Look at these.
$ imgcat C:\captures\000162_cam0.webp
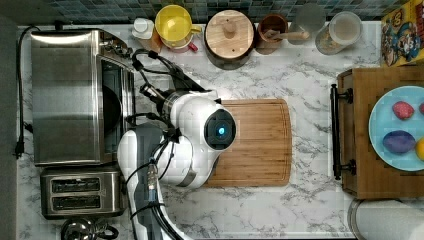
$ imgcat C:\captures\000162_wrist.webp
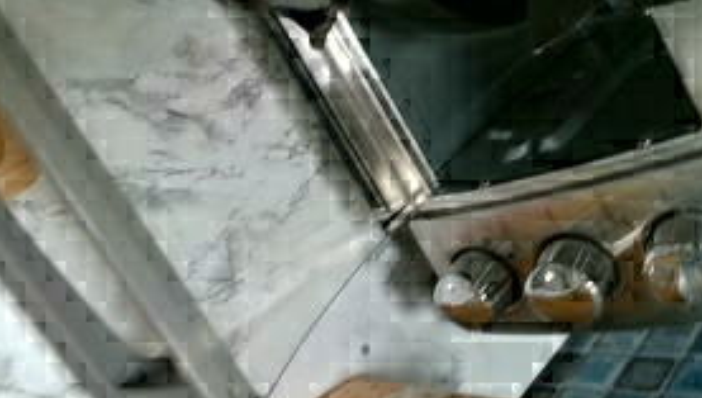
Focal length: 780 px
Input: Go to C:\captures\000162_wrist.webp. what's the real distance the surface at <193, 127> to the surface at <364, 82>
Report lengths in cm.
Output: 8.7 cm.
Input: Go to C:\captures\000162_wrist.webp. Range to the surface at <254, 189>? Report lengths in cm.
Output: 39.8 cm.
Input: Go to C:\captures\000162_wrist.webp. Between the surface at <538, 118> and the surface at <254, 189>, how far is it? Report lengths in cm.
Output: 15.5 cm.
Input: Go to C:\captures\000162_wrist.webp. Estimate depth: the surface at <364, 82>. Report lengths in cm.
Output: 39.0 cm.
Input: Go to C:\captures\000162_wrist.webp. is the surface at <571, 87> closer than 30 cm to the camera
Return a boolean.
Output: False
